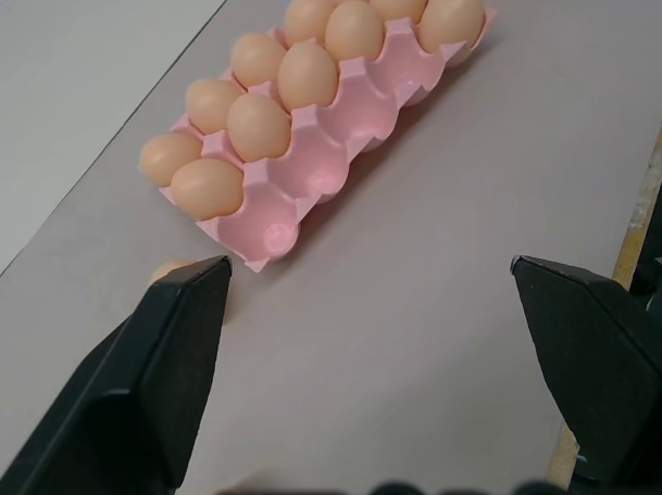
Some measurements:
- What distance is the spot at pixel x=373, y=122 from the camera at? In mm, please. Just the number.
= 267
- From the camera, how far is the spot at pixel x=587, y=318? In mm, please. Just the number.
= 74
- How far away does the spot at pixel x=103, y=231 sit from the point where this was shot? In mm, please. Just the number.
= 316
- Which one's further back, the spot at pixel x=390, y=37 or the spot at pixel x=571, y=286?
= spot at pixel x=390, y=37
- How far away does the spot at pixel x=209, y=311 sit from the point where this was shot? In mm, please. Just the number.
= 86
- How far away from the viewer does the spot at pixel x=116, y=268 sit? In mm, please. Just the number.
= 296
